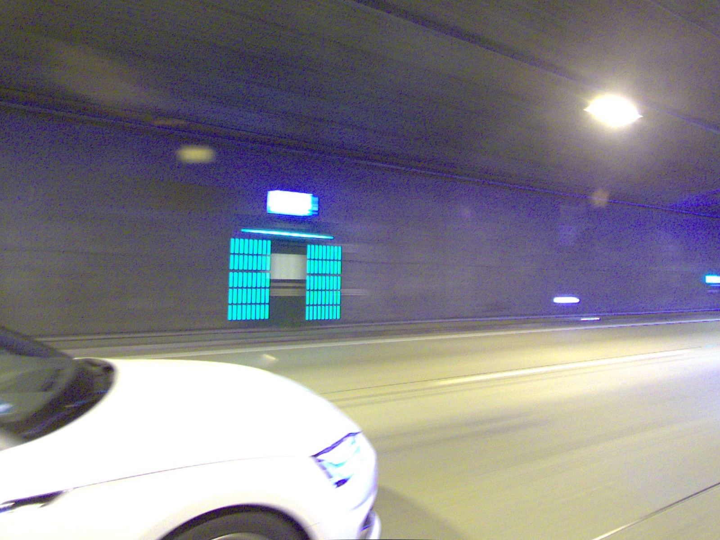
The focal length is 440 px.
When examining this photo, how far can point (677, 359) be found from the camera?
24.6ft

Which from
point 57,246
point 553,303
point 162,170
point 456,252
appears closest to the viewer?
point 57,246

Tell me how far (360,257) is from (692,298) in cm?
1643

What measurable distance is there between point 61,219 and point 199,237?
2.42m

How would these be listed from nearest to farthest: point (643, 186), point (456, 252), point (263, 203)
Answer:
point (263, 203) < point (456, 252) < point (643, 186)

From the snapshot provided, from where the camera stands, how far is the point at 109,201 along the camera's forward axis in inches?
357

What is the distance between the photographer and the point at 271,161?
10.6 metres

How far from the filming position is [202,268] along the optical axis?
9.82 metres

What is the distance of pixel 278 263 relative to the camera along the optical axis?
1075cm

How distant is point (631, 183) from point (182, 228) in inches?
595

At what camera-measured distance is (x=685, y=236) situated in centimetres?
1869

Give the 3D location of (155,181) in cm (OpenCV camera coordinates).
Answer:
(-423, -177, 943)

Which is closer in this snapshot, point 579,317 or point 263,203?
point 263,203

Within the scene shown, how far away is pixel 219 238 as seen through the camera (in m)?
9.97

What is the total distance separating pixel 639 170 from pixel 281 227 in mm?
11812

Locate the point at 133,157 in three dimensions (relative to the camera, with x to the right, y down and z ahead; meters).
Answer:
(-4.56, -2.19, 9.26)

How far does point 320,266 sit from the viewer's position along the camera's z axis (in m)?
11.1

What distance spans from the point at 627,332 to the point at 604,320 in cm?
287

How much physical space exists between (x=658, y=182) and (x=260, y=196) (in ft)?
47.1

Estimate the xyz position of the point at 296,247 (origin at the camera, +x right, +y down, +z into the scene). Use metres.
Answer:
(-1.53, -0.53, 10.92)

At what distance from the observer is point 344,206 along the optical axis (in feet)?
37.4

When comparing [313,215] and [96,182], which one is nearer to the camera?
[96,182]

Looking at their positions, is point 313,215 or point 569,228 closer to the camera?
point 313,215
